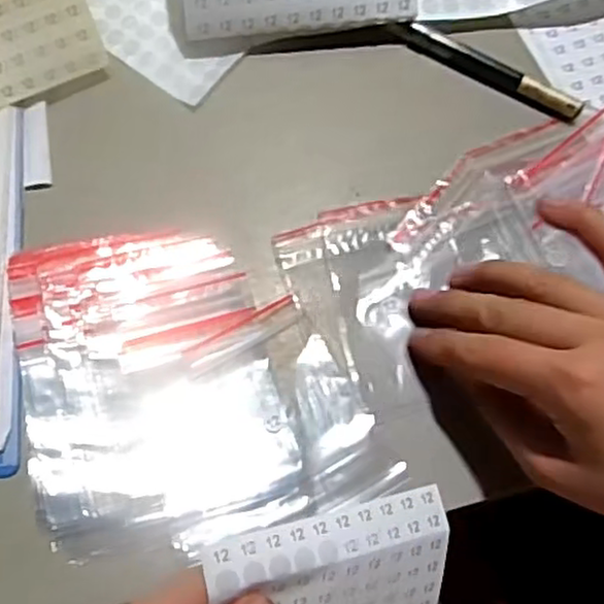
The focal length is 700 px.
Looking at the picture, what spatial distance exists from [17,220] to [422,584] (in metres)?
0.272

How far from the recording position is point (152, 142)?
38.7 cm

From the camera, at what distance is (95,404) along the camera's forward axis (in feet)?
1.053

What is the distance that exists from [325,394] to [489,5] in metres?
0.237

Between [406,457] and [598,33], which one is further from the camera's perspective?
[598,33]

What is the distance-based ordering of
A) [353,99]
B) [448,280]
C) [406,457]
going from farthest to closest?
1. [353,99]
2. [448,280]
3. [406,457]

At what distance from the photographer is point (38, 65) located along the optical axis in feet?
1.246

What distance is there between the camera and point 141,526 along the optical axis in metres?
0.301

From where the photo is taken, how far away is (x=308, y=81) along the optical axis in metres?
0.409

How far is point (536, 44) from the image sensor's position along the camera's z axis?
1.431ft

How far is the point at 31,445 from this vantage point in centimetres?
31.7

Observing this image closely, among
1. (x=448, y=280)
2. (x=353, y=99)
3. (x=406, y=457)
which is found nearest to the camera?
(x=406, y=457)

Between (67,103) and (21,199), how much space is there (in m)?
0.061

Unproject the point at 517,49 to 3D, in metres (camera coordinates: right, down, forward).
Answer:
(0.116, -0.135, 0.433)

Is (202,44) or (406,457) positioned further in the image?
(202,44)

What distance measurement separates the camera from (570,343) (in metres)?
0.293

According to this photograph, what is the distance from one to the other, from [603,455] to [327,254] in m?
0.162

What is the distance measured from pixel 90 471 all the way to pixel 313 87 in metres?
0.239

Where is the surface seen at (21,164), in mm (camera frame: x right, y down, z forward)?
(-148, -71, 369)

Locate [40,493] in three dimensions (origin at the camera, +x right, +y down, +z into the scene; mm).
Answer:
(-122, 89, 306)

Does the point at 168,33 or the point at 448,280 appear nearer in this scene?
the point at 448,280

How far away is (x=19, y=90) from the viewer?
0.377 metres

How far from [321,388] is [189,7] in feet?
0.692
